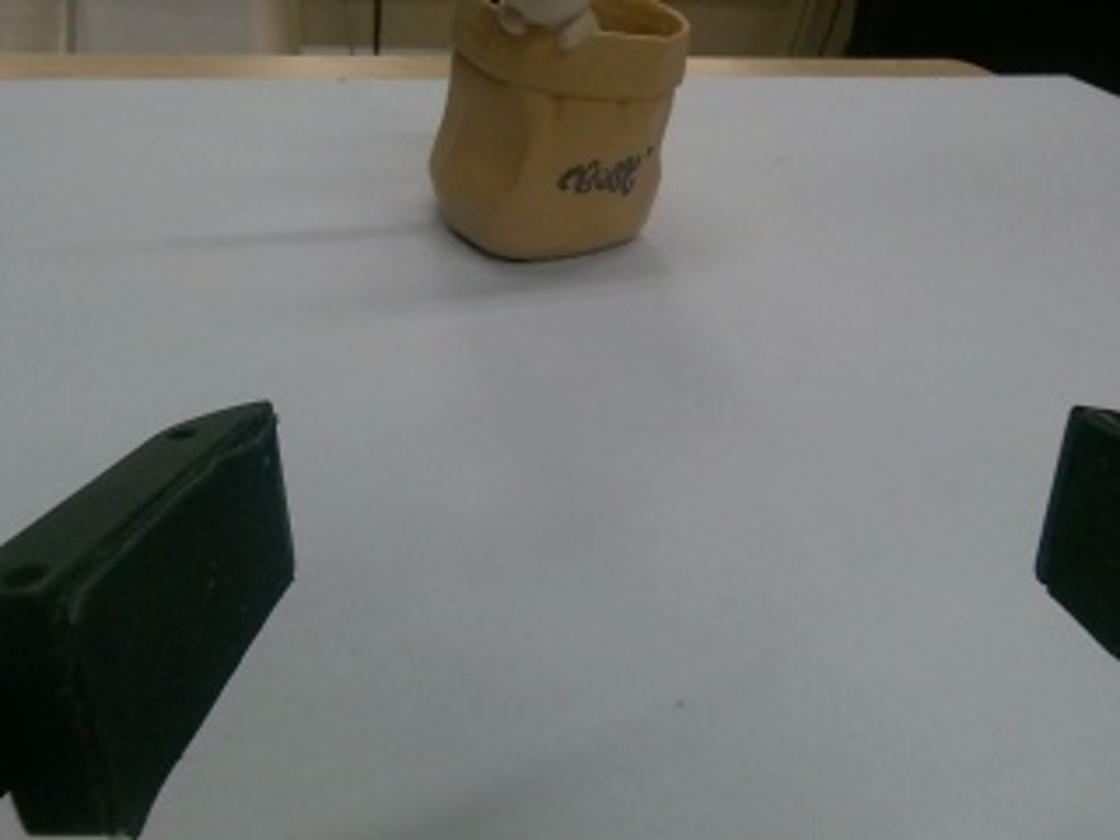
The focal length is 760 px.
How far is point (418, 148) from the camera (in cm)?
32.9
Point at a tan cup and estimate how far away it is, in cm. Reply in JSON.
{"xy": [544, 159], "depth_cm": 24.2}
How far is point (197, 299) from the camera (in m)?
0.225
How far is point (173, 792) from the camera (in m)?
0.126
